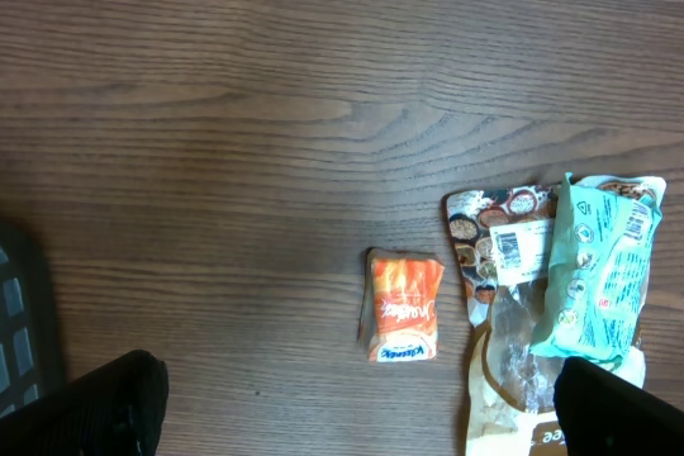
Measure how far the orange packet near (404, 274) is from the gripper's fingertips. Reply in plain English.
18.2 centimetres from the fingertips.

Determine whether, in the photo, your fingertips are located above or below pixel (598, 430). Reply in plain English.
In the photo, the fingertips are above pixel (598, 430).

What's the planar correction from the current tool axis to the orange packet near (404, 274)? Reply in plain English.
To line the gripper up with the orange packet near (404, 274) in its own frame, it should move 3.2 centimetres to the right and 7.5 centimetres down.

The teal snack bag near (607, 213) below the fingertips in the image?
No.

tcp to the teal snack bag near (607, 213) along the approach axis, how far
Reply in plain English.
17.0 centimetres more.

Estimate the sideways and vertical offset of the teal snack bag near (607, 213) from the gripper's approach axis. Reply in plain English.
Go 16.1 centimetres to the right and 3.4 centimetres down.

